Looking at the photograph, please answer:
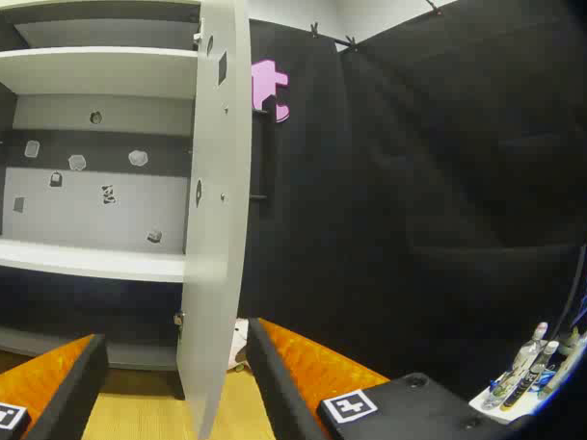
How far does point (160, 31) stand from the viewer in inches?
24.04

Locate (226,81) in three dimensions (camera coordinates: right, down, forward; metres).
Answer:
(-0.065, -0.179, 0.316)

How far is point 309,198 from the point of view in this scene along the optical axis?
1.209 metres

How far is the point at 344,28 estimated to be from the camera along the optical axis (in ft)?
5.744

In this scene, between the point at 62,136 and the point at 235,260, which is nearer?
the point at 235,260

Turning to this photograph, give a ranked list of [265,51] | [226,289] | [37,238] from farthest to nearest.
[265,51]
[37,238]
[226,289]

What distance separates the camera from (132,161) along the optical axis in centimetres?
73.5

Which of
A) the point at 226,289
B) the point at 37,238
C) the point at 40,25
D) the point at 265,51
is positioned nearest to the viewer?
the point at 226,289

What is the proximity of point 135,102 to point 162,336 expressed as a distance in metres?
0.719

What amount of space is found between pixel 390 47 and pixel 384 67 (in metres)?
0.122

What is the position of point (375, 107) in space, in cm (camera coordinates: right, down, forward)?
(39.9, -52.6, 125.6)

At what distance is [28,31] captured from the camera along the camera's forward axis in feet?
1.400

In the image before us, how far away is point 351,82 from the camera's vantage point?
1.337 m

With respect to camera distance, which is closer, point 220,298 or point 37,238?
point 220,298

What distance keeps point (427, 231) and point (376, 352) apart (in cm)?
56.4

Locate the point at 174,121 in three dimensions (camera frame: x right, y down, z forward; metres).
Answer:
(-0.317, -0.316, 0.777)

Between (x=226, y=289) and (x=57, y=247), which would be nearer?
(x=226, y=289)

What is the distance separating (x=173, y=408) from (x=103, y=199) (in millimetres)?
635

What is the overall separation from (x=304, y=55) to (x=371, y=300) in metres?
1.197

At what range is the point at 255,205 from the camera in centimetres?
109.9

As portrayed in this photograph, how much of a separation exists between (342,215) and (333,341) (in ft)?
2.044

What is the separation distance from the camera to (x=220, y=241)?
1.040 feet

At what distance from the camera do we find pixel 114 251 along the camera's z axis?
66.8cm
